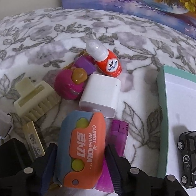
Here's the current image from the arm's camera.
I want the one farther from the camera, the spot at pixel (174, 58) or the purple lighter near (119, 140).
Answer: the spot at pixel (174, 58)
Is the pink toy near (69, 84) nearer to the camera than the teal-rimmed white tray near (185, 108), or the other way round?
Answer: the pink toy
Give me the range from the camera to the cream hair clip near (33, 99). [centimetres] No need to be exact.
Answer: 13 cm
Can you tell how far the spot at pixel (67, 152) is from the camera (centimetres)? No need to be exact.
Answer: 10 cm
